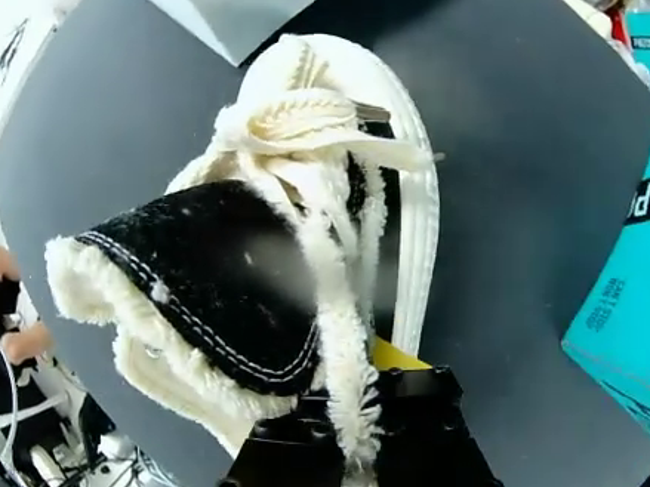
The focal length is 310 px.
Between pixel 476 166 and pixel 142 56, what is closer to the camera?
pixel 476 166

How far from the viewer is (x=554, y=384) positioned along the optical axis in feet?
0.65

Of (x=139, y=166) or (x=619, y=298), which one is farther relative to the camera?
(x=139, y=166)

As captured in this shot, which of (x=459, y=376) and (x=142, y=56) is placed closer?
(x=459, y=376)

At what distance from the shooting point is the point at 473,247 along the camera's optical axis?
0.21 meters

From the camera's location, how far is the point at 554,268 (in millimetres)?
197

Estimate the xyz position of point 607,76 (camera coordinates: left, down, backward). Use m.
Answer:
(-0.279, -0.167, -0.180)

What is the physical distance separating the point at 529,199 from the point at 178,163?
28.2 centimetres

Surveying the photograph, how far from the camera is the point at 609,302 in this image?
160mm

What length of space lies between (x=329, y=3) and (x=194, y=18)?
0.388 feet

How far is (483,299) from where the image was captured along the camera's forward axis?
20.6 cm

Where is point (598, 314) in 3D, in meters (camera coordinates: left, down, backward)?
(-0.205, 0.059, -0.165)

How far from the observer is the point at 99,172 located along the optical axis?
9.76 inches

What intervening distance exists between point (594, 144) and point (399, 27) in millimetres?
202

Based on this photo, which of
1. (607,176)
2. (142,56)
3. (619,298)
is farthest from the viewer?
(142,56)

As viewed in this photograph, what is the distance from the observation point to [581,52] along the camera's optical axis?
184mm

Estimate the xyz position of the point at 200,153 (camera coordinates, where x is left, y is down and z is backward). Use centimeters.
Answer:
(10.2, -7.1, -23.1)

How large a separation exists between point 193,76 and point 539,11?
0.34 m

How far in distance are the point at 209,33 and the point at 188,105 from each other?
0.07m

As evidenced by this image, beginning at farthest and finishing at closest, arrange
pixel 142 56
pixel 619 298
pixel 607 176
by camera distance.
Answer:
pixel 142 56
pixel 607 176
pixel 619 298

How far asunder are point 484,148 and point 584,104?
125 mm

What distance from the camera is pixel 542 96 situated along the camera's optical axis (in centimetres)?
19.4

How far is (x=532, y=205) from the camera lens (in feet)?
0.65
